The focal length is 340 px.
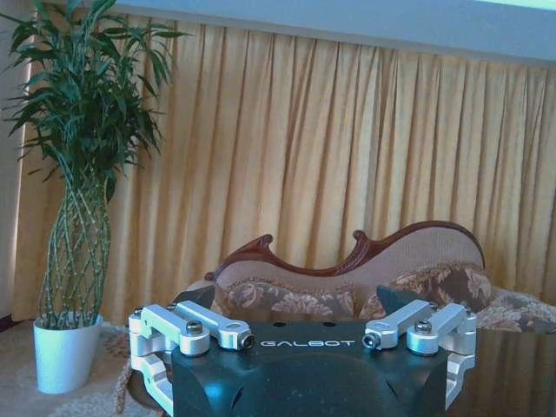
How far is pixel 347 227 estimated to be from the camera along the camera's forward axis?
2616mm

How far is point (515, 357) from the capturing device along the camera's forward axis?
723 millimetres

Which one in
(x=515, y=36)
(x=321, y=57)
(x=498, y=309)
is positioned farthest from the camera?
(x=321, y=57)

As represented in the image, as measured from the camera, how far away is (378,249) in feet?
6.941

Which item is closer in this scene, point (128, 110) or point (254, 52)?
point (128, 110)

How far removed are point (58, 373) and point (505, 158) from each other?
3369 millimetres

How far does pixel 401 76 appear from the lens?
8.602 feet

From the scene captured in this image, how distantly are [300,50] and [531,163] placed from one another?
6.733 ft

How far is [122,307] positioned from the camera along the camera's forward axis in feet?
8.306

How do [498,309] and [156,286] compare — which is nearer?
[498,309]

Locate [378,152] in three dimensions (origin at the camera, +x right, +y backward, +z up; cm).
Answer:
(76.8, -264.8, 47.1)

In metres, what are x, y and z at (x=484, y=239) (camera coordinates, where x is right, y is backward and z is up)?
(1.636, -2.710, -0.209)

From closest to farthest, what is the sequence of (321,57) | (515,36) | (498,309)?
(498,309) < (515,36) < (321,57)

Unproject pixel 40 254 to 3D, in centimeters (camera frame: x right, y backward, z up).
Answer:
(-177.8, -252.5, -31.1)

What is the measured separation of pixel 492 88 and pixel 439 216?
110.5 centimetres

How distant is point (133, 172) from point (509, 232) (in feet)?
9.612

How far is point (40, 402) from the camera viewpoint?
5.627 feet

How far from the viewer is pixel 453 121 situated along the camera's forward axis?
2.678 m

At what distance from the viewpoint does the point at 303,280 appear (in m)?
2.005

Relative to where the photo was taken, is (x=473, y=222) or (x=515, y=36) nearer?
(x=515, y=36)

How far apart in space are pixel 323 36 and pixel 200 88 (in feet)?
3.255

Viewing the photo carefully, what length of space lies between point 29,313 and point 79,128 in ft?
5.437

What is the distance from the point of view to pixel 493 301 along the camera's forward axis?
1.818 metres
